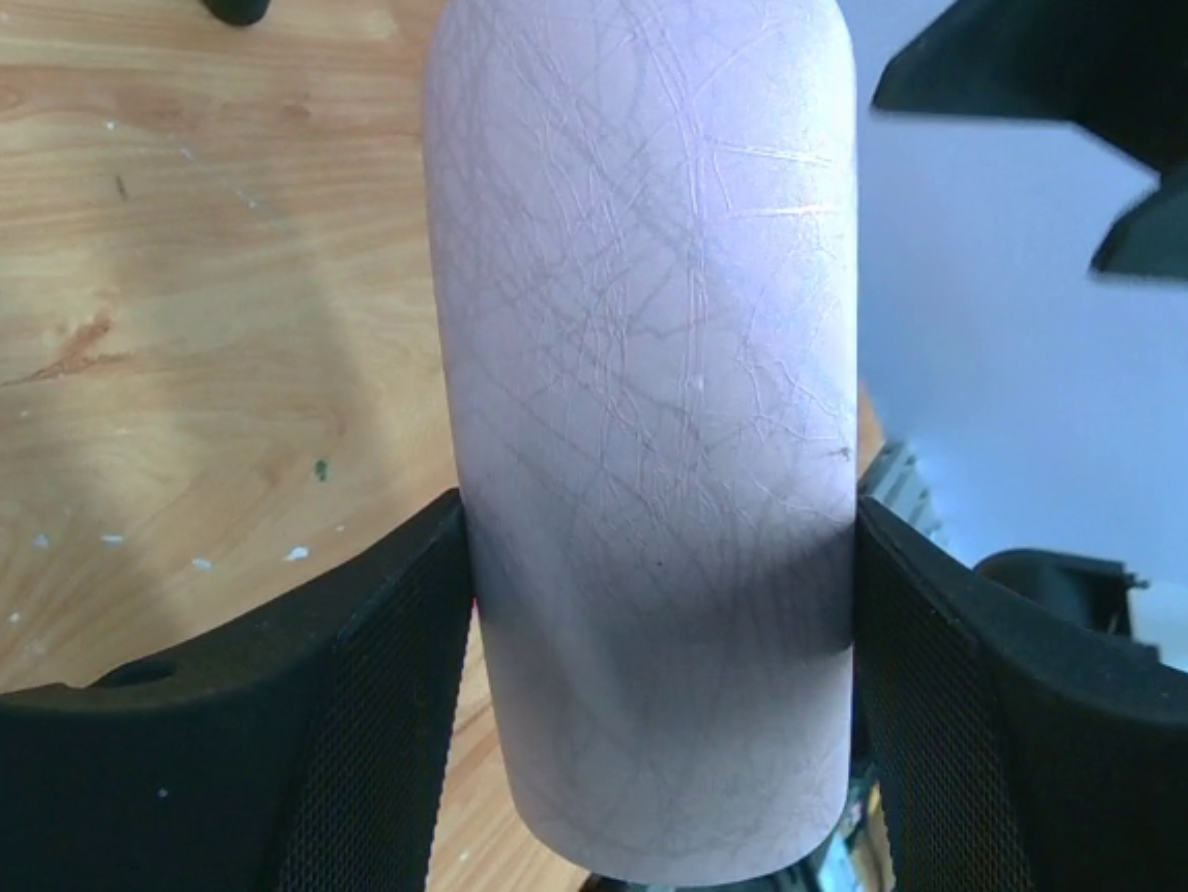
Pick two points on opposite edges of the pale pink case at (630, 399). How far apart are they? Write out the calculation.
Real size ~ 5.9 cm
Opposite edges: (450, 402), (856, 396)
Size in the image = sqrt((856 - 450)**2 + (402 - 396)**2) = 406 px
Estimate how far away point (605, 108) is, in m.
0.111
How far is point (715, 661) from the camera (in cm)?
12.5
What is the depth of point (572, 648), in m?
0.127
